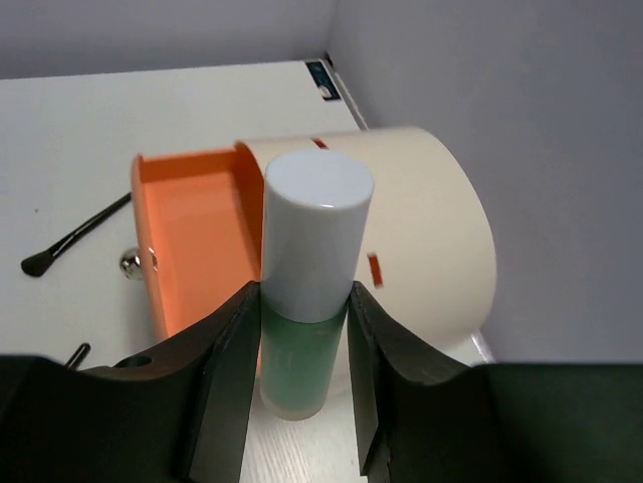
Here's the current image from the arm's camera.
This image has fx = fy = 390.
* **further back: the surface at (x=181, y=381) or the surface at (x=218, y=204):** surface at (x=218, y=204)
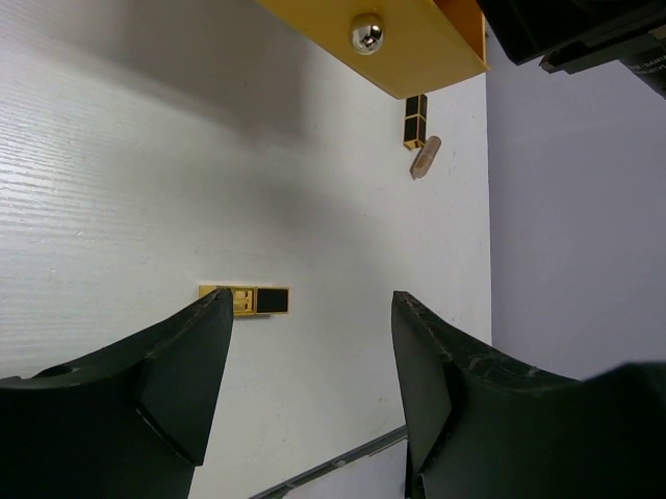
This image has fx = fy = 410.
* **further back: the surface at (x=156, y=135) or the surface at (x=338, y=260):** surface at (x=338, y=260)
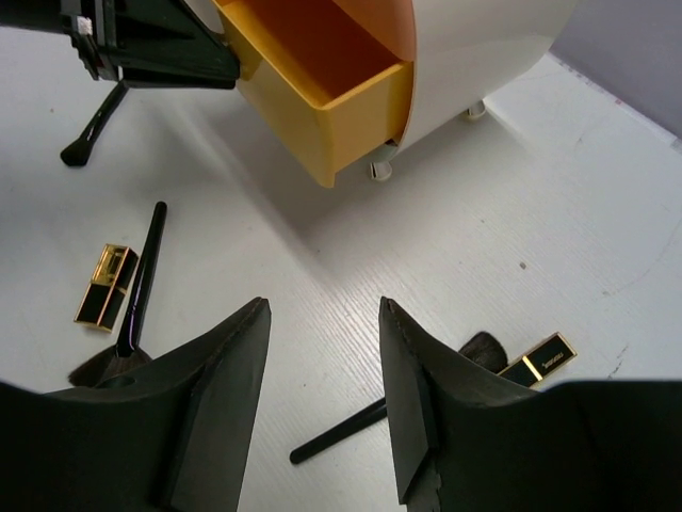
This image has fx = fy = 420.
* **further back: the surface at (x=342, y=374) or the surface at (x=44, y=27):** surface at (x=342, y=374)
